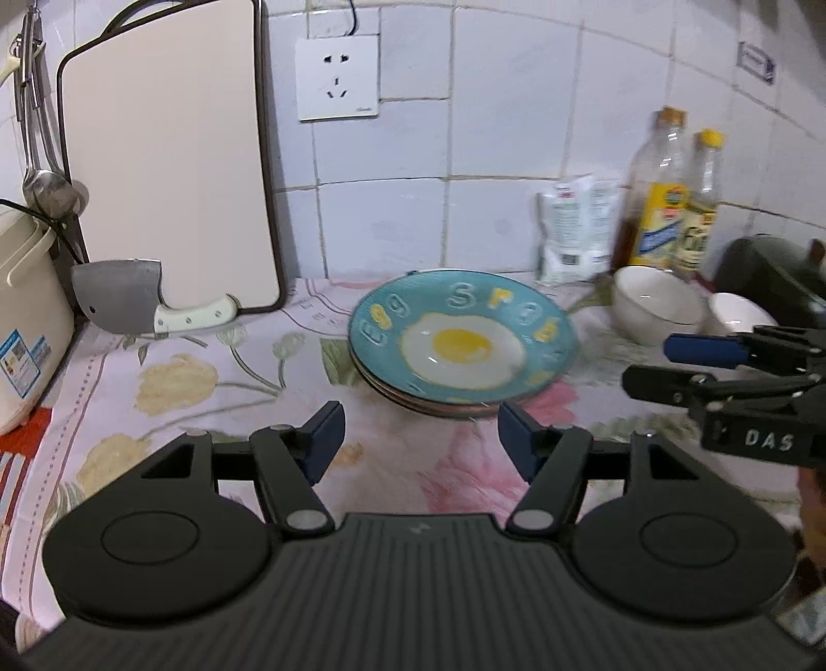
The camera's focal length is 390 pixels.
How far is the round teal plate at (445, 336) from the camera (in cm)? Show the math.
Actual span ≈ 20.1 cm
Edges: (348, 329), (577, 345)
Apparent span = sqrt((577 - 348)^2 + (345 - 329)^2) = 230 px
Distance from the camera = focal length * actual span / apparent span = 390 * 20.1 / 230 = 34.1 cm
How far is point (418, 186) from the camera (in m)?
0.431
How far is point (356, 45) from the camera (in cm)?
31.5
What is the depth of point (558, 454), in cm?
8.5
